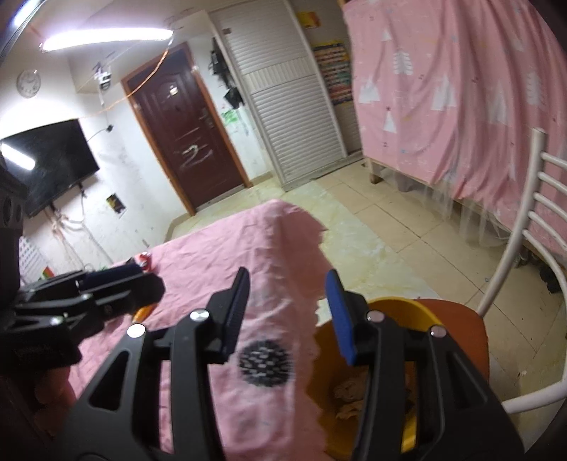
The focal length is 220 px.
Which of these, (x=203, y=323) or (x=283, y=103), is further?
(x=283, y=103)

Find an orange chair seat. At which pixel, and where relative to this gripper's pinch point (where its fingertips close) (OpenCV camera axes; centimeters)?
(460,326), offset (39.0, 19.5, 20.5)

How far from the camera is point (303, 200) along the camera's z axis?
1.95 metres

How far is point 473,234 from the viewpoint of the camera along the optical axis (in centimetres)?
84.7

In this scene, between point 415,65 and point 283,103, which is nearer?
point 415,65

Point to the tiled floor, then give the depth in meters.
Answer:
(390, 226), 1.298 meters

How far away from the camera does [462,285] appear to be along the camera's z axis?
2.538 feet

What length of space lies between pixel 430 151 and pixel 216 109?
2.18m

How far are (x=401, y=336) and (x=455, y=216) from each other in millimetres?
1432

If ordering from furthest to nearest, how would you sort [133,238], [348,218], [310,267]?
1. [133,238]
2. [348,218]
3. [310,267]

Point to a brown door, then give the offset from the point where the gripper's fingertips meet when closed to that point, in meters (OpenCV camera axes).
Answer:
[188, 142], offset (-1.181, -1.007, 2.156)

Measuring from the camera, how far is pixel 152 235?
6.674ft

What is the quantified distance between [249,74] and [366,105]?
41.28 inches

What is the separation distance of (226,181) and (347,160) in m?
1.48

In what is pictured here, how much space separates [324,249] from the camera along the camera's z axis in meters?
1.37

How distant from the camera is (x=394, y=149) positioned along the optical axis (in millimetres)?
1258

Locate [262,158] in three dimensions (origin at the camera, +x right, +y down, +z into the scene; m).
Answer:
(-0.311, -0.798, 2.599)

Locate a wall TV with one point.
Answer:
(50, 164)

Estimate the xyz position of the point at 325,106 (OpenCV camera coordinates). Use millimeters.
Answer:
(371, -1140, 1886)

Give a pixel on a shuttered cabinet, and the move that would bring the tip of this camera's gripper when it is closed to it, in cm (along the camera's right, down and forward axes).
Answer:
[284, 92], offset (-3.1, -123.0, 160.6)

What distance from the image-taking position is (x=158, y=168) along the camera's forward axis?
2273mm

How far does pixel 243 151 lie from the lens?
8.217ft
